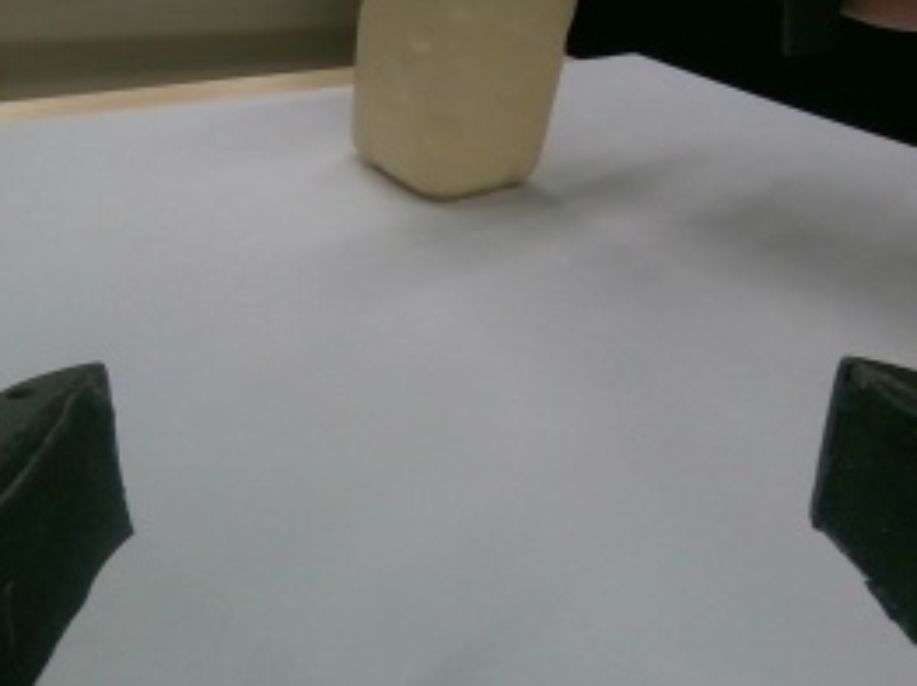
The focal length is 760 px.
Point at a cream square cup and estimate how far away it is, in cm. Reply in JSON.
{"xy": [467, 19], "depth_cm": 31.9}
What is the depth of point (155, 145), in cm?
39.3
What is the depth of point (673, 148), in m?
0.482
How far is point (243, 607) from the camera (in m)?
0.175
